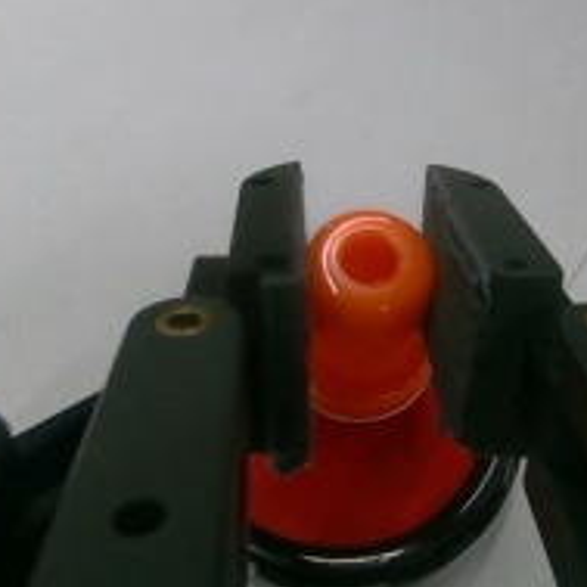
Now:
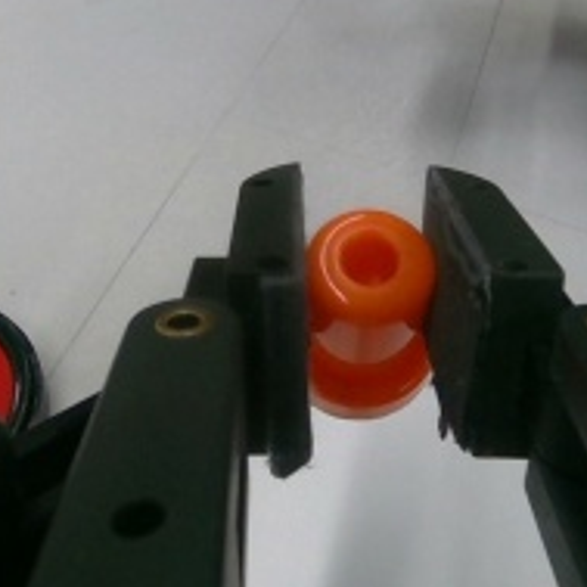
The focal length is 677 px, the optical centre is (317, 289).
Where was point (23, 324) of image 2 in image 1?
hidden
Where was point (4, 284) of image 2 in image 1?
hidden
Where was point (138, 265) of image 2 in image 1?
out of view
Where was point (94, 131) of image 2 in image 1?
[538, 60]
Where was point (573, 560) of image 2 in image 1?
on the gripper
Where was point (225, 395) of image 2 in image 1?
on the gripper
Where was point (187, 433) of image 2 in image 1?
on the gripper
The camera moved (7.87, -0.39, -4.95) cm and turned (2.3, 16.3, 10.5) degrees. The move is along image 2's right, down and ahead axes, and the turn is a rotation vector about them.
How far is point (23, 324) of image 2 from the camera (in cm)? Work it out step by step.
Same point in image 1: hidden, so can't triangulate
Depth ≈ 20.1 cm
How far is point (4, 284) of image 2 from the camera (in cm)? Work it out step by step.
Same point in image 1: hidden, so can't triangulate
Depth ≈ 20.9 cm
